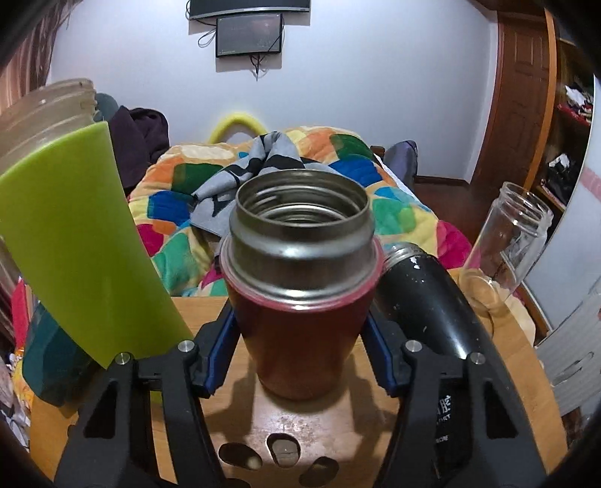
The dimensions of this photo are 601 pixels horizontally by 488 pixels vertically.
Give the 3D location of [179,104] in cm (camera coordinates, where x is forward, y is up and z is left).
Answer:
(119.2, 92.6, 81.4)

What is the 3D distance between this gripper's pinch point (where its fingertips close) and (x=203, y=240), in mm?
314

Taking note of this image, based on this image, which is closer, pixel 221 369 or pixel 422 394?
pixel 422 394

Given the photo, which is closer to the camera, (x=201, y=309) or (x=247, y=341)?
(x=247, y=341)

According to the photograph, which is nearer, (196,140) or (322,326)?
(322,326)

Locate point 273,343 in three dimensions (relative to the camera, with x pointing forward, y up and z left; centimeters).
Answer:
(7.8, -3.7, 1.0)

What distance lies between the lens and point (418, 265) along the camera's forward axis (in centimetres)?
14.3

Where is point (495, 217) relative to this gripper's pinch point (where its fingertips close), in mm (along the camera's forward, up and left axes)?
(21, 57, -174)

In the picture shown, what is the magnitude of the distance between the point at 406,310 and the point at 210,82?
63.69 inches

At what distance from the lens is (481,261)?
0.171m

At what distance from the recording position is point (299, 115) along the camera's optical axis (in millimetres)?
1405

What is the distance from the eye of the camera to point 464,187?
6.499 ft

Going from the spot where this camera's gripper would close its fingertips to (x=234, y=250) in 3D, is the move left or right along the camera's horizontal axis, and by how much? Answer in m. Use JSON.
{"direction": "left", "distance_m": 0.021}

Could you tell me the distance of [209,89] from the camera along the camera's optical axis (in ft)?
3.853

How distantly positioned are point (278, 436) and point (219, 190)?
389 millimetres

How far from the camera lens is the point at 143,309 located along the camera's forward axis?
8.2cm

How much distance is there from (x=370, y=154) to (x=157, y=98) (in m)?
1.440

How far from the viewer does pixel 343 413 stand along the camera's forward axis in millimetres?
118

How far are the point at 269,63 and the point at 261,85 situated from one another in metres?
0.164

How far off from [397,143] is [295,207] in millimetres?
1735

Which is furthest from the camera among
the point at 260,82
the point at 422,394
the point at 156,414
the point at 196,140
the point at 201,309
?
the point at 196,140

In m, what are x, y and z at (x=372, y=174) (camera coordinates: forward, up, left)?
(0.614, 0.191, -0.201)

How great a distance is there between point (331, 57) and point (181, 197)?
4.409 feet

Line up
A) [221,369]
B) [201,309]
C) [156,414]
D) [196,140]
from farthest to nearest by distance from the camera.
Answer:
[196,140]
[201,309]
[156,414]
[221,369]

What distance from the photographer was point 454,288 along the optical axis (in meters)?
0.127

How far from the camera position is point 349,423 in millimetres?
111

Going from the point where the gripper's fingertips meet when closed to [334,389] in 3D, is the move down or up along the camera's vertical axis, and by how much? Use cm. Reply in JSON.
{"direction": "down", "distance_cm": 6.5}
